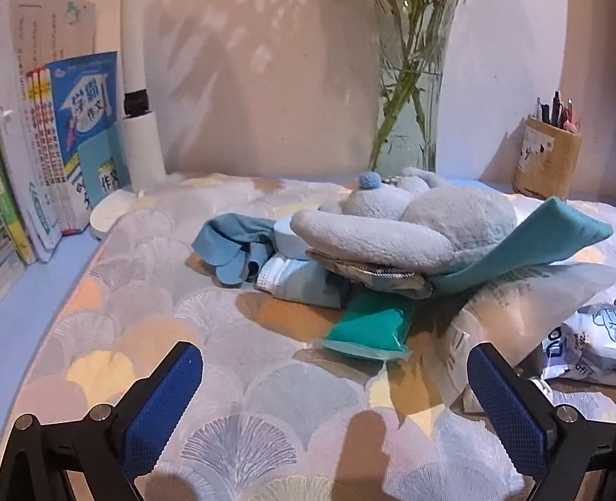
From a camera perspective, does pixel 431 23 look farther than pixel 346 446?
Yes

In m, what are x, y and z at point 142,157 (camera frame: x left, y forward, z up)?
(0.208, 0.349, 0.115)

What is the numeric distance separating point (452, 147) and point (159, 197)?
15.67 inches

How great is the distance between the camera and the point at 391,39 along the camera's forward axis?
284mm

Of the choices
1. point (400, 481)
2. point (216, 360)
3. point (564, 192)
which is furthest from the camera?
point (564, 192)

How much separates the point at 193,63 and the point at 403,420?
443 millimetres

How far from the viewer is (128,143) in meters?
0.334

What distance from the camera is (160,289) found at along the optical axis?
23.0cm

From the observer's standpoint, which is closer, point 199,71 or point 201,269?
point 201,269

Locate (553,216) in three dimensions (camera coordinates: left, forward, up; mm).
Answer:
(-97, 98, 14)

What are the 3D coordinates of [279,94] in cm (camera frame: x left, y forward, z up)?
(4.0, 38.1, 20.2)

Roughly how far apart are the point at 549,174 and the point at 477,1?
26.8cm

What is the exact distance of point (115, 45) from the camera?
31.8 centimetres

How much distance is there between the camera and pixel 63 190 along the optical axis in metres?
0.286

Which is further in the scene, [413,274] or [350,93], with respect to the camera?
[350,93]

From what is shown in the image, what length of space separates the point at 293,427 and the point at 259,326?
0.247 feet

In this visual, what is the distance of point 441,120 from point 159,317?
0.419m

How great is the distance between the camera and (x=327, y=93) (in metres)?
0.381

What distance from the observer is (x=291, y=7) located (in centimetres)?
31.5

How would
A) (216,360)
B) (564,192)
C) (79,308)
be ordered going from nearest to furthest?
(216,360), (79,308), (564,192)

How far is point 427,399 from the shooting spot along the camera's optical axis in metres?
0.152

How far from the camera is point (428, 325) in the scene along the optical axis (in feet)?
0.651

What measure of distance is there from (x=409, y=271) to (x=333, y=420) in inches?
3.33
